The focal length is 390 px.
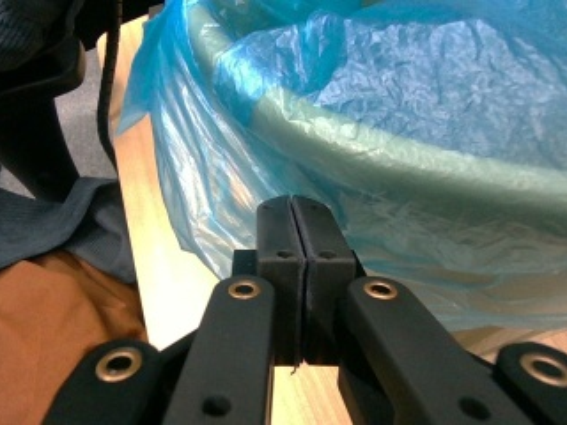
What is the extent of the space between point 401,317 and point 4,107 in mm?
423

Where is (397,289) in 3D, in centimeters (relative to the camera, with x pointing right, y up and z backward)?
(2.1, -1.4, -7.3)

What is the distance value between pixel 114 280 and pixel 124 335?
7.8cm

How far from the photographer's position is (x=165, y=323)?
26.7 cm

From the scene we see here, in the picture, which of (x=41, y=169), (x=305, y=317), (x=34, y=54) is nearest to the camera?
(x=305, y=317)

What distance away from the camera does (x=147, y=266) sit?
0.966 feet

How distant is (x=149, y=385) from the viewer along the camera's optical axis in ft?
0.17

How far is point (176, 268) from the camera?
290 mm

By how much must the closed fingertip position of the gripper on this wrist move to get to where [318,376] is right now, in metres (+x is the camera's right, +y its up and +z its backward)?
(0.021, -0.093, -0.122)

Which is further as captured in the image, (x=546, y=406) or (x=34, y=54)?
(x=34, y=54)

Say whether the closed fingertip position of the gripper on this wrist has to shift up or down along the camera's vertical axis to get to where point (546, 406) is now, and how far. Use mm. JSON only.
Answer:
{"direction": "down", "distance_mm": 17}

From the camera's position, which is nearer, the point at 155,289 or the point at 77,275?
the point at 155,289

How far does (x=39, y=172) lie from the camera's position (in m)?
0.44

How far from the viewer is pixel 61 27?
30.4 centimetres

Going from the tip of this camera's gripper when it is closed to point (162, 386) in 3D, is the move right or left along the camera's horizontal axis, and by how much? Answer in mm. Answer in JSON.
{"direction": "left", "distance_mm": 17}

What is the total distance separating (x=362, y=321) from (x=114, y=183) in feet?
1.23

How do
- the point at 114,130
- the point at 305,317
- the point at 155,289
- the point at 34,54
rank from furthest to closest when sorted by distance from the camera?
the point at 114,130
the point at 34,54
the point at 155,289
the point at 305,317

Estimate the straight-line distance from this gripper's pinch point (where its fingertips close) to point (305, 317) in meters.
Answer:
0.04

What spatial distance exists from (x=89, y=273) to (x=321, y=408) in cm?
24.4

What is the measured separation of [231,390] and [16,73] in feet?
1.35

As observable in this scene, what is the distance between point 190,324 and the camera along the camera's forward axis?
263mm

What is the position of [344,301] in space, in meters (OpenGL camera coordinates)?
(0.012, -0.017, -0.076)

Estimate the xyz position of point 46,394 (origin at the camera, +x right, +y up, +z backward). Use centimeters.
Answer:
(-15.5, -11.9, -23.8)

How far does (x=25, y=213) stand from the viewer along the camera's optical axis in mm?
387

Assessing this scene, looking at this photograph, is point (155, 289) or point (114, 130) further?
point (114, 130)

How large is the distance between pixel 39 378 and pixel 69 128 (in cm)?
136.2

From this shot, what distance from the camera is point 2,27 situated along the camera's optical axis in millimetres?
274
